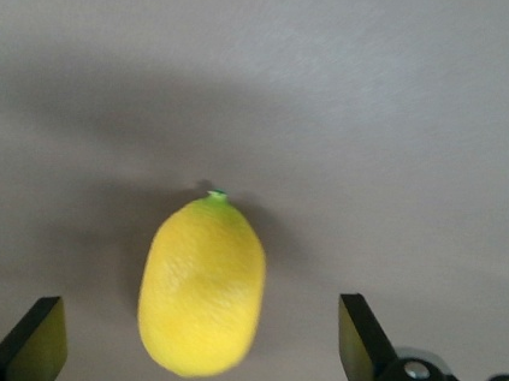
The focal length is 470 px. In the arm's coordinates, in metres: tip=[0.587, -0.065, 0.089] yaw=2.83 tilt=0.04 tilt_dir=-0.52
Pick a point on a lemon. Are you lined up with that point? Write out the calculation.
Lemon: at (202, 286)
Where the gripper would land: (214, 248)
Offset right in the image: about -0.006 m
Offset up in the image: about -0.015 m
Image right, in the arm's axes = (cos(yaw), sin(yaw)) = (cos(2.83), sin(2.83)) = (-0.952, 0.307)
Image up, in the arm's axes = (-sin(yaw), cos(yaw)) = (-0.307, -0.952)
Move = offset right * image right + offset up * image up = -0.006 * (-0.952, 0.307) + (-0.015) * (-0.307, -0.952) = (0.010, 0.012) m
Goal = tip + move = (0.587, -0.065) + (0.010, 0.012) = (0.597, -0.053) m
Distance to move = sqrt(0.010^2 + 0.012^2) = 0.016 m
Lined up (within 0.02 m)? 0.016 < 0.02, so yes
